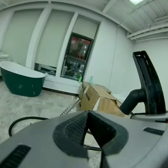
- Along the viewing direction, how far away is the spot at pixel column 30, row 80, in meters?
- The scene depth at the spot at pixel column 30, row 80 is 1.1 m.
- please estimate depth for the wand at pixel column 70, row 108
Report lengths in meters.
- The range from the camera to the wand at pixel column 70, row 108 is 0.4 m.
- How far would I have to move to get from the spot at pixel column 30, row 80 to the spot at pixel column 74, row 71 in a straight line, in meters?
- The real-world distance between the spot at pixel column 30, row 80 and the spot at pixel column 74, row 71 is approximately 1.3 m.
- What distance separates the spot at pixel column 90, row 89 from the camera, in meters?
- Measured from the camera, the spot at pixel column 90, row 89 is 1.1 m away.
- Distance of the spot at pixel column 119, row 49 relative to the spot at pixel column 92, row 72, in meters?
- The spot at pixel column 92, row 72 and the spot at pixel column 119, row 49 sit about 1.3 m from each other.
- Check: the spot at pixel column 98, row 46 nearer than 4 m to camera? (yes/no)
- Yes.
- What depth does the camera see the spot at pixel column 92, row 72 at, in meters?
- Along the camera's viewing axis, the spot at pixel column 92, row 72 is 1.8 m out.
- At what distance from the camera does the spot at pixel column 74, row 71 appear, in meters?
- The z-distance from the camera to the spot at pixel column 74, row 71 is 2.0 m.
